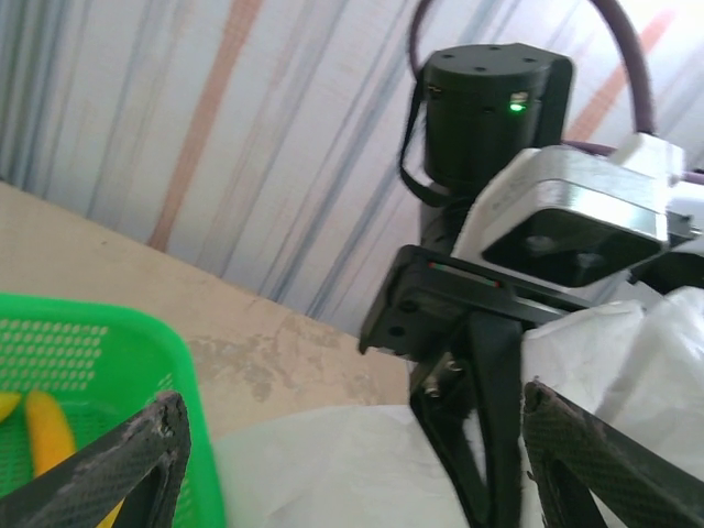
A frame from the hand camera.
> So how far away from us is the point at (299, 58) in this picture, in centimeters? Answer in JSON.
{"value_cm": 61.7}
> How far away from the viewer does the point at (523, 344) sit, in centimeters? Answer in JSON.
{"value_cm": 15.7}
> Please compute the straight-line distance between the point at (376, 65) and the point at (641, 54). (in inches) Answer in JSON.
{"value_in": 19.9}
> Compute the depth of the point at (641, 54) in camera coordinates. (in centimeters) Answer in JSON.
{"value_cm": 16.6}
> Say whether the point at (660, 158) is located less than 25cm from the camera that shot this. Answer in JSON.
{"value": true}
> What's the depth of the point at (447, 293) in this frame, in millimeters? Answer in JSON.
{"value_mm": 163}
